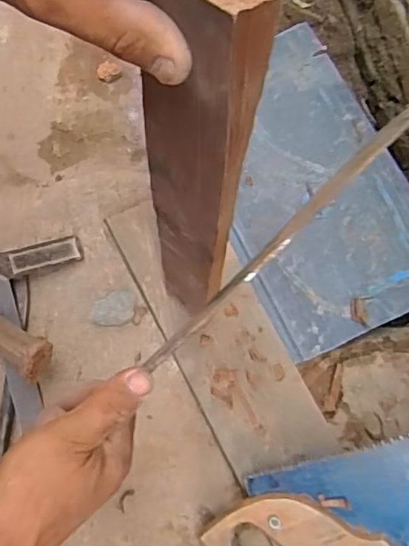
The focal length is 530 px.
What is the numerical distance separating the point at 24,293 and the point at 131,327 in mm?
122

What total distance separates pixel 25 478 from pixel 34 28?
54.4 cm

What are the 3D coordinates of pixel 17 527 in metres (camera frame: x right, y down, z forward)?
(-0.109, 0.144, 0.300)

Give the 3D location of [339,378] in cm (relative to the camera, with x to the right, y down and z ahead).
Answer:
(13.5, 10.8, 60.3)

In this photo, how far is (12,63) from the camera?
611 millimetres

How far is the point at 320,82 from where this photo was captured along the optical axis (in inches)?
24.92

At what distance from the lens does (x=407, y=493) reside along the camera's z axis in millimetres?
513

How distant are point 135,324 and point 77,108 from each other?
10.88 inches

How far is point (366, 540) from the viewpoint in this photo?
1.668ft

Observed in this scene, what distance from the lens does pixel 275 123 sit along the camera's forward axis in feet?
2.03

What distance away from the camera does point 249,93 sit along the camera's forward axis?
0.22 metres

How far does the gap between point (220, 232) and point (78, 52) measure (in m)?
0.42

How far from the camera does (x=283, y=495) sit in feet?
1.71

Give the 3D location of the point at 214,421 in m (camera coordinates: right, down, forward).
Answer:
(0.004, 0.146, 0.550)

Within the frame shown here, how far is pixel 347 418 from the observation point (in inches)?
23.49

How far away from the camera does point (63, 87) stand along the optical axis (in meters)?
0.62

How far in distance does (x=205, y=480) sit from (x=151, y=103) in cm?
42.5
